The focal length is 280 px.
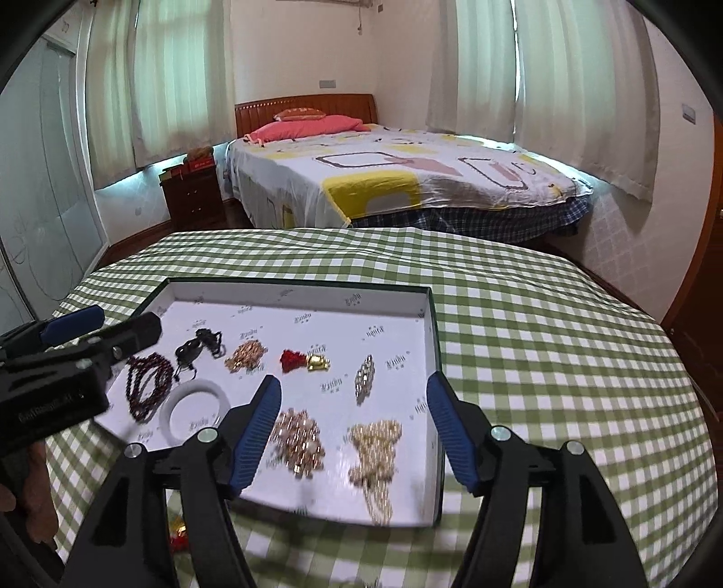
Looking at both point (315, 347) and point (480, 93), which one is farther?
point (480, 93)

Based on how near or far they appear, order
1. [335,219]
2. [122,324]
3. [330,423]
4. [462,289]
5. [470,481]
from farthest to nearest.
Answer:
[335,219], [462,289], [330,423], [122,324], [470,481]

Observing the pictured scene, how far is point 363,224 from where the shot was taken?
0.55 meters

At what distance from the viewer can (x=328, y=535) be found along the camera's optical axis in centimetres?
13.3

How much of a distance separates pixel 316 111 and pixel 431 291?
223.7 cm

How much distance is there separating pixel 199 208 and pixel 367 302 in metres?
2.13

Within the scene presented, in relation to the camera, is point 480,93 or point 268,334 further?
point 480,93

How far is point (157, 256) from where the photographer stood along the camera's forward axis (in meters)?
0.45

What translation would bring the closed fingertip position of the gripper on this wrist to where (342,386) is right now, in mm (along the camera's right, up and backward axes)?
(-9, -26, -94)

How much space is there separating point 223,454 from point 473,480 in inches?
2.90

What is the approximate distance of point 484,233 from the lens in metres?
0.74

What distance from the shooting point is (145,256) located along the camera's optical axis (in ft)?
1.50

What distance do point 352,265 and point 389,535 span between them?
0.972 feet

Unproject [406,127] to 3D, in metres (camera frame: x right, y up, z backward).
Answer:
(0.491, 1.645, -2.061)

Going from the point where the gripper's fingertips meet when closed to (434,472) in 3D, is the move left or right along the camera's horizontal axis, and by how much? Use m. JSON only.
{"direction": "right", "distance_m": 0.050}

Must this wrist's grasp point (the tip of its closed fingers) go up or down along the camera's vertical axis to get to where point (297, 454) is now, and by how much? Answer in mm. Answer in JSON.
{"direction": "down", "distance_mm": 62}

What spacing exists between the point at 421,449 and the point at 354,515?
6.7cm

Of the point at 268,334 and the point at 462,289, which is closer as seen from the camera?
the point at 268,334

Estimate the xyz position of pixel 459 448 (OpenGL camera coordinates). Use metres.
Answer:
(0.035, -0.045, -0.078)

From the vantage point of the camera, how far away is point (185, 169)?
162.8 centimetres

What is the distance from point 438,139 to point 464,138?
29.7cm

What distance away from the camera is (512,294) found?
30.5 centimetres

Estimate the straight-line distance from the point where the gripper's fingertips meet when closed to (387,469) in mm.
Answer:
74

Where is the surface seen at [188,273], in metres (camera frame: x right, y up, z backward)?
(-0.262, 0.059, -0.387)

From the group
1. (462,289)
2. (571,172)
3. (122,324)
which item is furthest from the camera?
(571,172)

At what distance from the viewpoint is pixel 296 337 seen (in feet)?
0.88

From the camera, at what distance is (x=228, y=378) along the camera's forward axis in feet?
0.76
